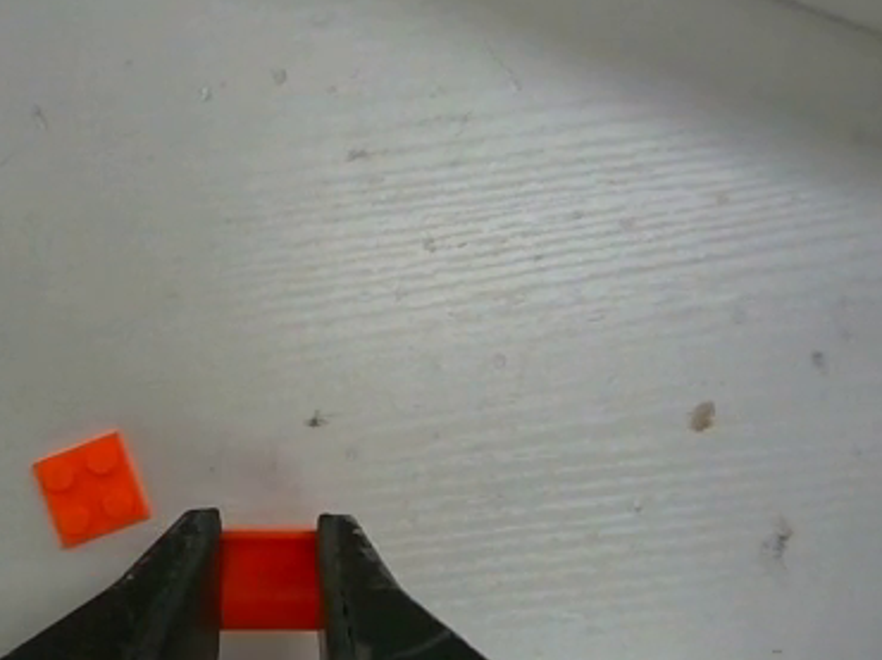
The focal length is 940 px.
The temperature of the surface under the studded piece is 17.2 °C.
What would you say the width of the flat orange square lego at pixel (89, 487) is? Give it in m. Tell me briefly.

0.017 m wide.

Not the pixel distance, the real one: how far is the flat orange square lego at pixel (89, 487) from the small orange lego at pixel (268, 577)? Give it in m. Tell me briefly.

~0.038 m

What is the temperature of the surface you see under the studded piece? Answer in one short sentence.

The surface is at 17.2 °C.

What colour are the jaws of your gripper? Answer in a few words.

Black or very dark grey

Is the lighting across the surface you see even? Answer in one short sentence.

No, there is a brighter sheen near the upper middle and a shadow towards the top right.

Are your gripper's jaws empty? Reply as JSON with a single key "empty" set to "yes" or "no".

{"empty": "no"}

